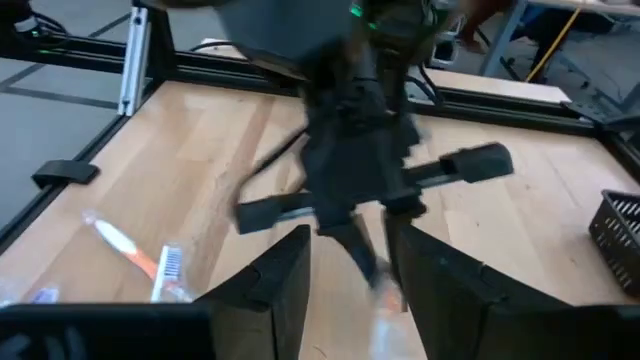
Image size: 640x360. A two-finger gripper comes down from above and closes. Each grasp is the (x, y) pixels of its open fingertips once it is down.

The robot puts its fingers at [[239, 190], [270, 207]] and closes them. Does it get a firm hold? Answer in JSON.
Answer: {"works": false, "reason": "misses"}

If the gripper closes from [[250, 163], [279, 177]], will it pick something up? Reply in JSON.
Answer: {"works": true}

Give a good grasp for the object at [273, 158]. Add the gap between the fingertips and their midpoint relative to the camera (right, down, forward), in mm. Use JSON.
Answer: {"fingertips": [[254, 164], [274, 176]], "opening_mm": 31, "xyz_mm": [-68, -12, 388]}

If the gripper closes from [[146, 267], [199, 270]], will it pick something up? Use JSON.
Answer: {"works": true}

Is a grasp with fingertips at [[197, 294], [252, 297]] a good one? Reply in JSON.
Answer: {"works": false, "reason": "misses"}

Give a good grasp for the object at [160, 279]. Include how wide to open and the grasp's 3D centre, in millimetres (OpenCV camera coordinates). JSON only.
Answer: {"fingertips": [[149, 276], [190, 279]], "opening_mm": 35, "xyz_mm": [-131, 84, 277]}

